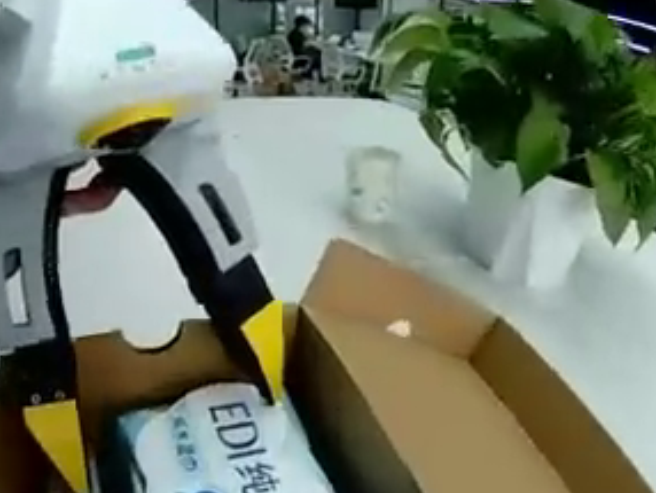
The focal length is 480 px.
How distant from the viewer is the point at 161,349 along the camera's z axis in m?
0.218

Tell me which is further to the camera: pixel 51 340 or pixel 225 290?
pixel 225 290

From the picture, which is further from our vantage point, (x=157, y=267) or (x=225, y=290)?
(x=157, y=267)

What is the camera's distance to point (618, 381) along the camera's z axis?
14.65 inches

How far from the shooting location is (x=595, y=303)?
19.60 inches

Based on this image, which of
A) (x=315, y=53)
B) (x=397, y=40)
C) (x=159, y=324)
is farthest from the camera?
(x=315, y=53)

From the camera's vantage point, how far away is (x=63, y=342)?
5.80 inches

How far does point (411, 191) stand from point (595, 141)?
36.2 cm

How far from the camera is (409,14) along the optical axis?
474 millimetres

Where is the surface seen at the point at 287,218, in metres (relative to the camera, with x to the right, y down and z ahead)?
(-0.047, -0.033, 0.584)

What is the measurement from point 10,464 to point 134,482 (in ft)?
0.180

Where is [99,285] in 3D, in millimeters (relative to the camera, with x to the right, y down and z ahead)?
(-208, 32, 409)

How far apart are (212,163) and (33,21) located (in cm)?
9.6

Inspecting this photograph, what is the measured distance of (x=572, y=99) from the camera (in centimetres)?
39.5

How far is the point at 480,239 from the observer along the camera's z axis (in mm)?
532

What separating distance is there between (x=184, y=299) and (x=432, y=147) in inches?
31.40

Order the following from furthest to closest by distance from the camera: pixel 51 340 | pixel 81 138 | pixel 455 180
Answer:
1. pixel 455 180
2. pixel 51 340
3. pixel 81 138

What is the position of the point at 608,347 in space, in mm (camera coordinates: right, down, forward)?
(287, 81, 420)

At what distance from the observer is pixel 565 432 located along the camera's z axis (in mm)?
254

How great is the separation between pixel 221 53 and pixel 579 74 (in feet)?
1.289

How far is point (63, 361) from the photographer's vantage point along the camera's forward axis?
0.475 feet

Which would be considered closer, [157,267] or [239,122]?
[157,267]

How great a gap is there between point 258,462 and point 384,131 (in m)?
1.049
